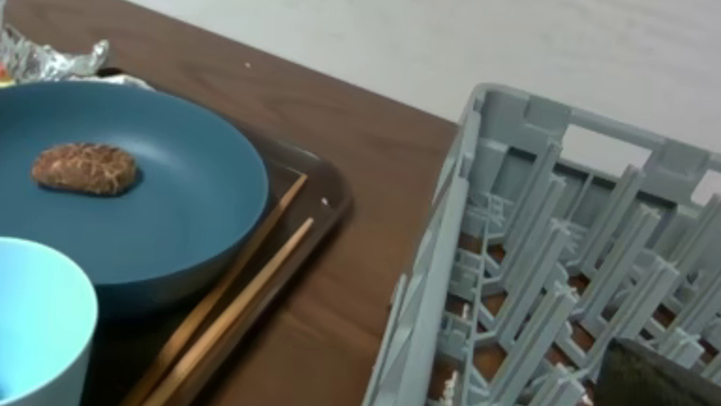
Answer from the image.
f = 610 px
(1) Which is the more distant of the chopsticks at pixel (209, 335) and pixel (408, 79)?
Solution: pixel (408, 79)
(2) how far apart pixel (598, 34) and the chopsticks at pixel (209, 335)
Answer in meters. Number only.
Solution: 0.432
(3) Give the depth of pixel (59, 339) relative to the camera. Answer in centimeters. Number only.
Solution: 21.9
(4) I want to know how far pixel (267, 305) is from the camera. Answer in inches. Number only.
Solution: 13.5
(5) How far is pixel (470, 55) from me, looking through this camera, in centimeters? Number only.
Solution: 59.5
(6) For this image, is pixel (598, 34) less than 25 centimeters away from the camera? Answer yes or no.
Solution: no
